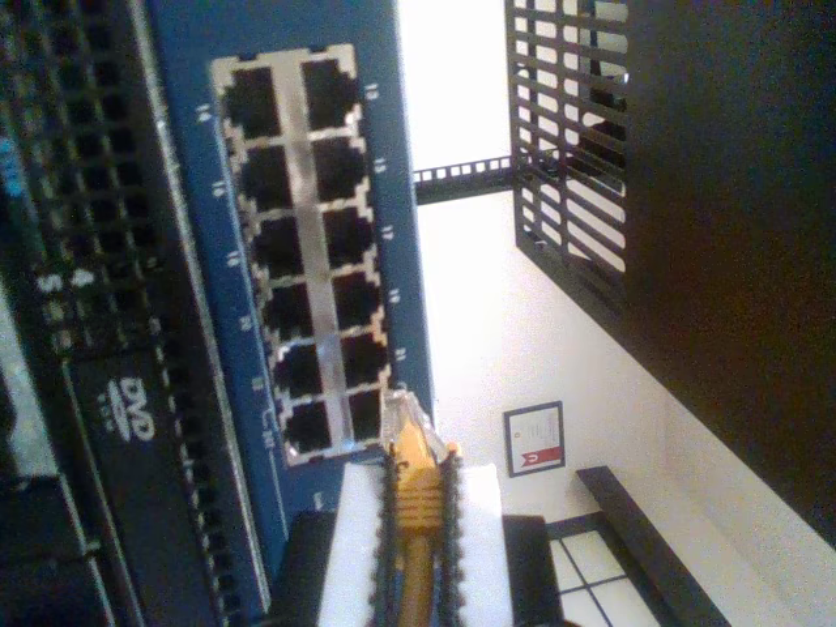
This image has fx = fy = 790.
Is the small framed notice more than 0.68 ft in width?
yes
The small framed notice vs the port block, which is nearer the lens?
the port block
